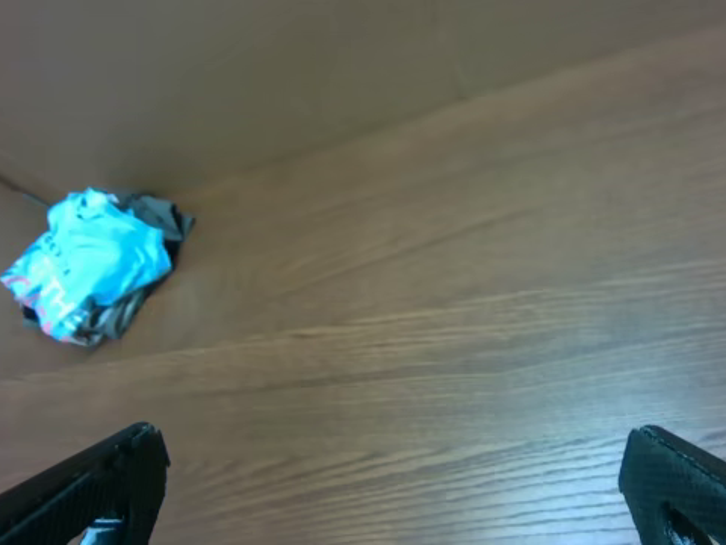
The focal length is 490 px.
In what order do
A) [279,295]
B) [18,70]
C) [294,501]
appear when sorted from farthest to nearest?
[18,70]
[279,295]
[294,501]

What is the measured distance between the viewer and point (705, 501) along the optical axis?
0.068 metres

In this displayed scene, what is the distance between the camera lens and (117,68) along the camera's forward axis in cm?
77.6

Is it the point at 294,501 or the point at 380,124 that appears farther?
the point at 380,124

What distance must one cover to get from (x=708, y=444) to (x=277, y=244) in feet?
1.976

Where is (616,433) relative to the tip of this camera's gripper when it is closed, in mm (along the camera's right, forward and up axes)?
(216, 320, -107)

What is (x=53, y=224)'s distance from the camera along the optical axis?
2.853ft

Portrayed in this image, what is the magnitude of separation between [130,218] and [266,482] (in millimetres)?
516

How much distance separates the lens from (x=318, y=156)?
0.862 m

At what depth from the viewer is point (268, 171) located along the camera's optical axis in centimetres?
91.1

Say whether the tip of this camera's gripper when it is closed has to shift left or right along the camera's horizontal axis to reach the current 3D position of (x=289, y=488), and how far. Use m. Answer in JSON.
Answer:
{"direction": "left", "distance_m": 0.084}

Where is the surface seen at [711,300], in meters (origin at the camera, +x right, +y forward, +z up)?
(0.326, 0.436, -0.026)

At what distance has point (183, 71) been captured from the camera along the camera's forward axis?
770 millimetres

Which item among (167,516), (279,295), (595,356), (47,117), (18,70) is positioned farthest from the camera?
(47,117)

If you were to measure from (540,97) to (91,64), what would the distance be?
0.681 m

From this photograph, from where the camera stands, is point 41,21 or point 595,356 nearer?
point 595,356

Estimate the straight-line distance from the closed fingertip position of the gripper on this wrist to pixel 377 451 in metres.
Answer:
0.443

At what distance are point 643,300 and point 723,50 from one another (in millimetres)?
376

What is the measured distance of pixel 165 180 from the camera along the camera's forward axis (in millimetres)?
986

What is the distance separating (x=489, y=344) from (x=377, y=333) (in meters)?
0.140

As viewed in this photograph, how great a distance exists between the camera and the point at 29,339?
3.160 feet

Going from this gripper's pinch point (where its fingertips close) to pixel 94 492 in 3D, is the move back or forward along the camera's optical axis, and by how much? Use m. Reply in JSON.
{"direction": "back", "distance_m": 0.019}

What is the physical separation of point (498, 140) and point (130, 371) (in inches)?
25.50

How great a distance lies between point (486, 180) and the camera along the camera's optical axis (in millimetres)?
650

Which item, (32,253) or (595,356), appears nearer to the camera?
(595,356)

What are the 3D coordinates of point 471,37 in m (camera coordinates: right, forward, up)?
(0.153, 0.680, 0.332)

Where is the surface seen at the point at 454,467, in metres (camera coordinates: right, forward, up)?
(0.088, 0.465, -0.186)
